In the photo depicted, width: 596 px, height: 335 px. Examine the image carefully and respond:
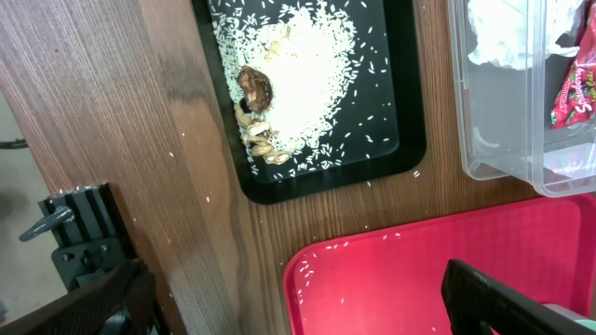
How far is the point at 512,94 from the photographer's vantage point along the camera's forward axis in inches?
13.29

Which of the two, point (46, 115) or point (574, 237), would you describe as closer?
point (46, 115)

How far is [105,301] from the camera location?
73mm

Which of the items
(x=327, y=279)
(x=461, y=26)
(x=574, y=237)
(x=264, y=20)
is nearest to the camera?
(x=264, y=20)

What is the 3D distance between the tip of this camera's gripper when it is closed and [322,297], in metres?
0.312

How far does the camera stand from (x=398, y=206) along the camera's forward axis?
0.363 meters

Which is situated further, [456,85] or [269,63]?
[456,85]

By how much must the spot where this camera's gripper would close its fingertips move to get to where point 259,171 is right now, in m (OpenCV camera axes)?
(-0.042, -0.030, 0.233)

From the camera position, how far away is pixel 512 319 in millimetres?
65

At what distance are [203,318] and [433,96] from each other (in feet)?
1.242

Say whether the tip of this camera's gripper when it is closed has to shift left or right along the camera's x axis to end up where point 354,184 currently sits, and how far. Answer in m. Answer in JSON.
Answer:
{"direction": "right", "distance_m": 0.061}

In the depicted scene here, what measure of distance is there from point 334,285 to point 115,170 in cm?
28.5

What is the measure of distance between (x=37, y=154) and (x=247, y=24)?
0.249 m

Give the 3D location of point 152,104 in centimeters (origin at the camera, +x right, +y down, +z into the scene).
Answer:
(-14.9, -6.5, 30.5)

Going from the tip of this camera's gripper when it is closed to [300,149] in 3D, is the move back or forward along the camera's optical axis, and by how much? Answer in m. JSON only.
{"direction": "forward", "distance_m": 0.232}

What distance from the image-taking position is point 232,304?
369 mm

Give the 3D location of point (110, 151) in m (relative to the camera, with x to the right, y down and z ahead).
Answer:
(-0.196, -0.018, 0.311)

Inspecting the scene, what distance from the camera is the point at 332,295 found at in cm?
37.9

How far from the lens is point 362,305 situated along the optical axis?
389 mm

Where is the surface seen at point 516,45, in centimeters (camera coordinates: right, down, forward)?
(22.3, -12.7, 30.6)

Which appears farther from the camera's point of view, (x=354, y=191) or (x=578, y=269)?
(x=578, y=269)

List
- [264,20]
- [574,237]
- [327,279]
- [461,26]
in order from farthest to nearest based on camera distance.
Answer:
[574,237] > [327,279] > [461,26] > [264,20]

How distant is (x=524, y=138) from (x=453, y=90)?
0.103 m

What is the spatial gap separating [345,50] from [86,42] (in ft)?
0.826

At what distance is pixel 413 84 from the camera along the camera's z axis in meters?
0.311

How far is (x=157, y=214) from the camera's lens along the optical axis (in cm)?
33.3

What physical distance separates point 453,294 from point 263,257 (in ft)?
0.960
